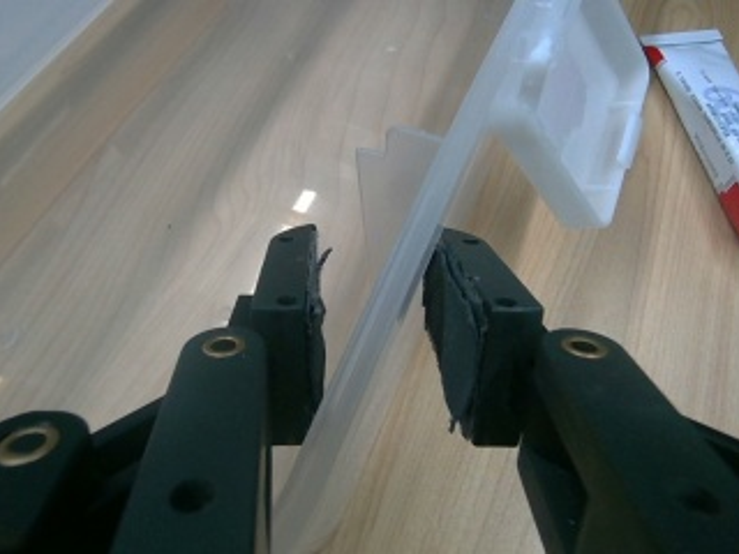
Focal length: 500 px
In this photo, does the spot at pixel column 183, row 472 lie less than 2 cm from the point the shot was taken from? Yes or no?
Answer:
no
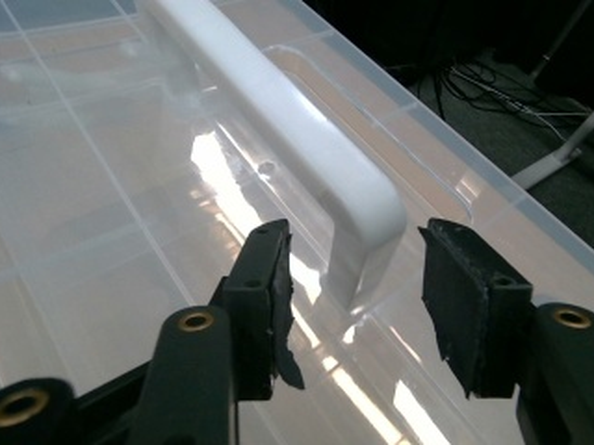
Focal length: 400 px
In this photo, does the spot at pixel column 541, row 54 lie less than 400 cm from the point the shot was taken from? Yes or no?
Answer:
yes
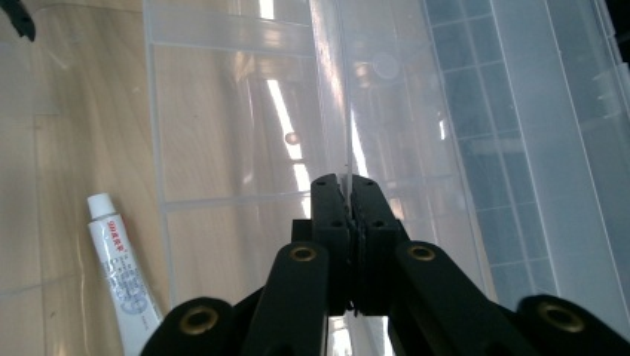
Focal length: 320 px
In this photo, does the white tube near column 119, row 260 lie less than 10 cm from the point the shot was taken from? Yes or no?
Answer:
no
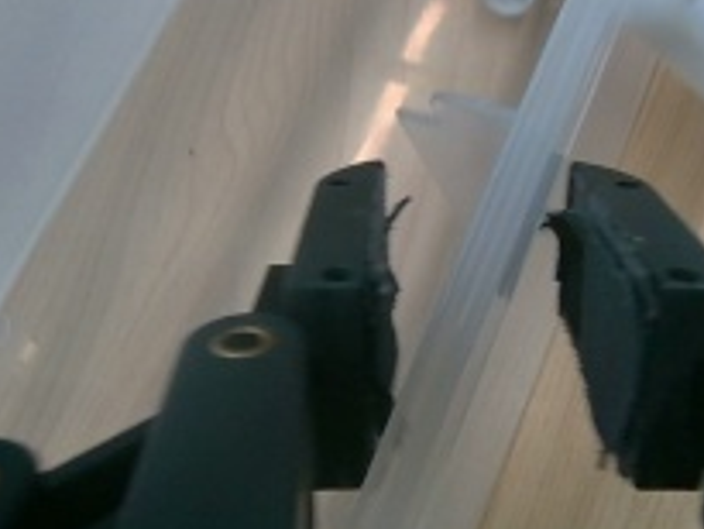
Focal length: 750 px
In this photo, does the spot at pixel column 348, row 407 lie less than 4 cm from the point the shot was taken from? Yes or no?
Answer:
no
